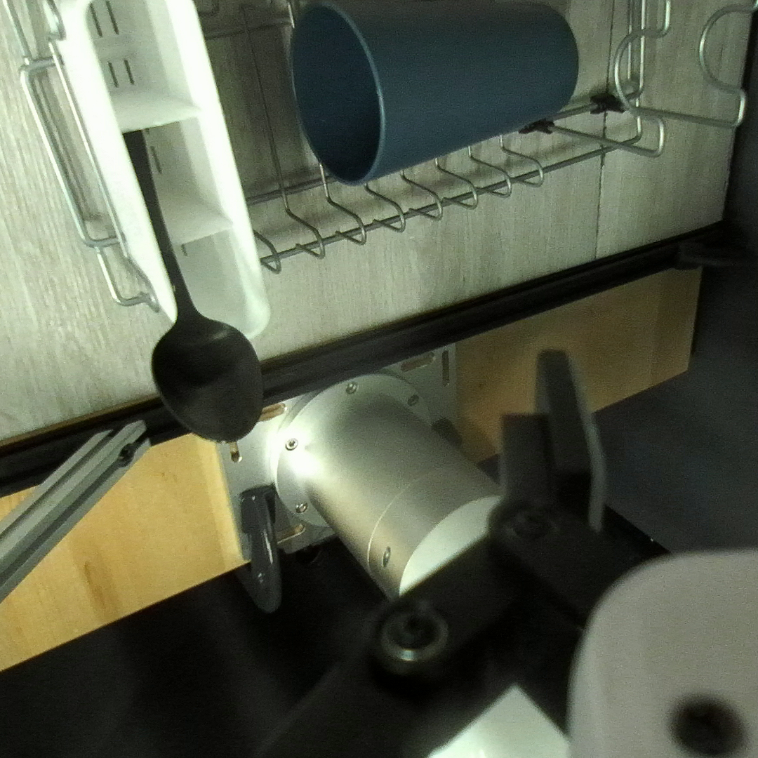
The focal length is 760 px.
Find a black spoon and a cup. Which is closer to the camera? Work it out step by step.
Black spoon: pixel (205, 373), depth ≈ 29.9 cm
Cup: pixel (436, 74), depth ≈ 37.5 cm
Comparison: 29.9 < 37.5
Answer: black spoon
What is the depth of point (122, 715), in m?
0.742
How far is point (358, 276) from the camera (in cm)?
50.7
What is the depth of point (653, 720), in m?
0.069
